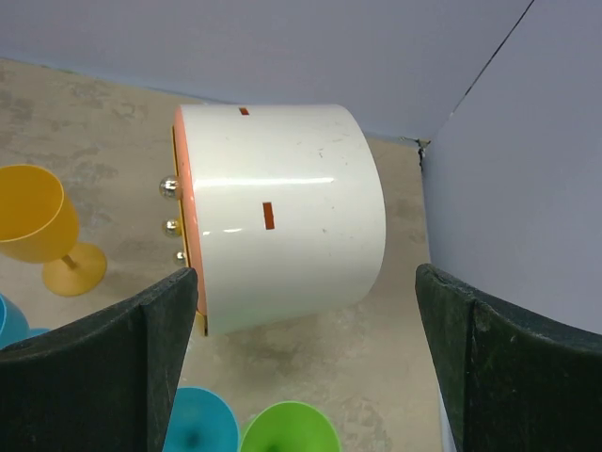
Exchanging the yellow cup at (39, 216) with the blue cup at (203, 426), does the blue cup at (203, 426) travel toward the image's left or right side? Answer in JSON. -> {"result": "left"}
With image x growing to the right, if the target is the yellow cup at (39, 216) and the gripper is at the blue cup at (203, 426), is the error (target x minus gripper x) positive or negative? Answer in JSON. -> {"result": "negative"}
